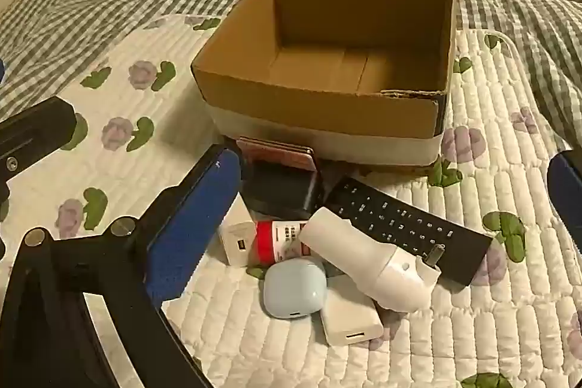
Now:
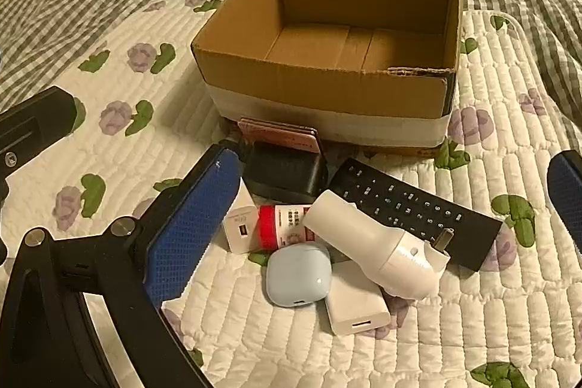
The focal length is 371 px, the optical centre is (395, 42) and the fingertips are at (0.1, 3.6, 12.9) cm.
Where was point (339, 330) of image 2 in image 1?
[333, 341]
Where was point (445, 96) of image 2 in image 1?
[437, 117]
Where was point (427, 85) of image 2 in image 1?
[419, 106]
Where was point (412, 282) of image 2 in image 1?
[404, 296]
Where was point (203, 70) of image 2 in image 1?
[202, 89]
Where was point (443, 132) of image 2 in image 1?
[437, 151]
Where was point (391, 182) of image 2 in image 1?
[385, 200]
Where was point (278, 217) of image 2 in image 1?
[275, 232]
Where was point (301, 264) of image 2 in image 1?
[297, 278]
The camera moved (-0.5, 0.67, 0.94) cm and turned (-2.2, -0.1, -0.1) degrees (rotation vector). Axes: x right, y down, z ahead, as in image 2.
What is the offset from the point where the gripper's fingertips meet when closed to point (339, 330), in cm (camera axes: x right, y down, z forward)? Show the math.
Same point in image 1: (333, 341)
Lens distortion: too large to triangulate
Estimated depth: about 19.0 cm
Right of the camera: about -3.8 cm
Down from the camera: about 19.3 cm
From the fingertips = (right, down, depth) - fingertips = (-3.8, 19.3, 19.0) - (0.1, 3.6, 12.9) = (-3.9, 15.7, 6.1) cm
Between the fingers? no
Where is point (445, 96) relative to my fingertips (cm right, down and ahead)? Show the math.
Same point in image 1: (437, 117)
Lens distortion: small
Corrected for the turn = (437, 117) rotated by (2.2, 0.1, 0.1) degrees = (437, 102)
Parallax in x = 437 - 445 = -8 px, too small to triangulate
Estimated depth: about 27.3 cm
Right of the camera = (x - centre x) * depth / focal length = (445 - 395) * 27.3 / 371 = 3.7 cm
Down from the camera = (y - centre y) * depth / focal length = (96 - 42) * 27.3 / 371 = 4.0 cm
From the fingertips = (right, down, depth) - fingertips = (3.7, 4.0, 27.3) - (0.1, 3.6, 12.9) = (3.6, 0.4, 14.4) cm
Between the fingers? no
